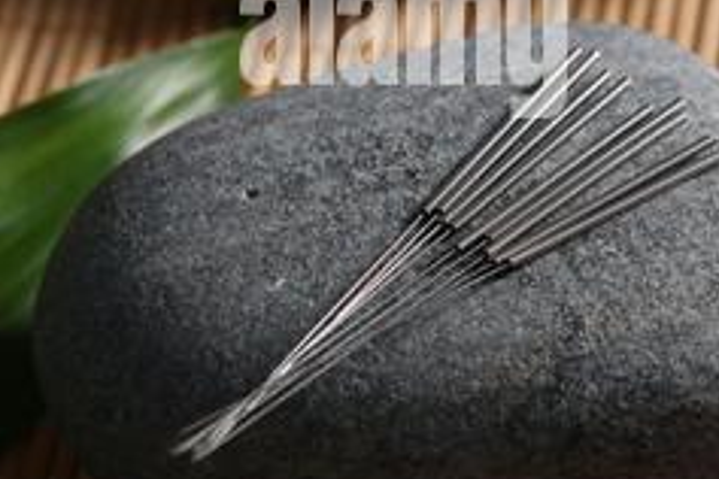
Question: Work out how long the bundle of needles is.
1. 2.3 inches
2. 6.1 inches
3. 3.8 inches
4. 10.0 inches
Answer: 1

